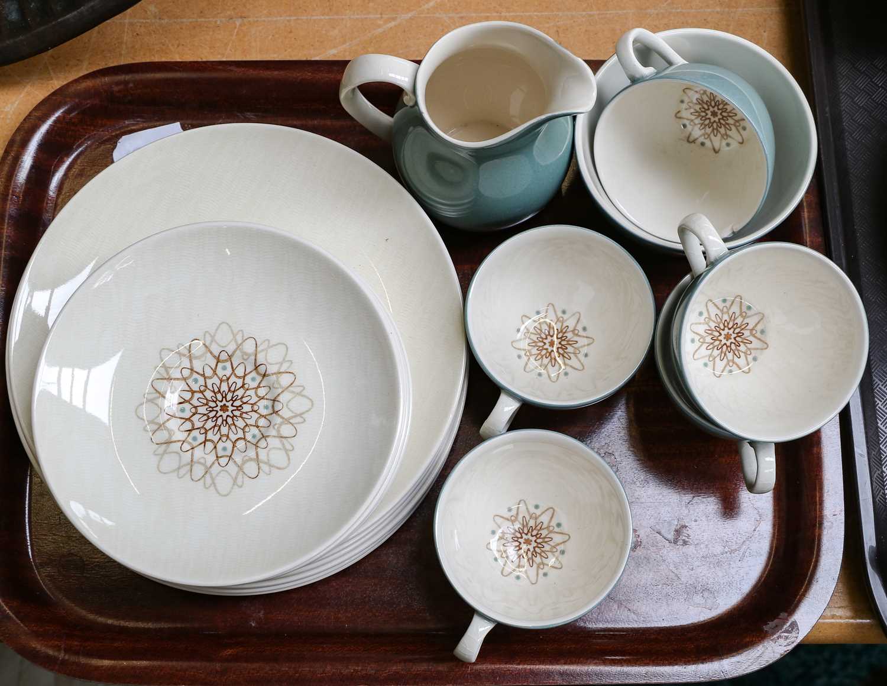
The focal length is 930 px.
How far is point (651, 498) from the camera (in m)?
0.54
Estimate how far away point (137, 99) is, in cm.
57.4
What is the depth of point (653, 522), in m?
0.53
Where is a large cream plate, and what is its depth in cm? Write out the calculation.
Location: (290, 205)
Opposite edges: (63, 209), (460, 294)
Apparent size = sqrt((460 - 63)^2 + (294 - 209)^2) = 406 px
Actual size: about 22.6 cm
Distance from the camera = focal length * actual size / apparent size = 930 * 22.6 / 406 = 51.8 cm
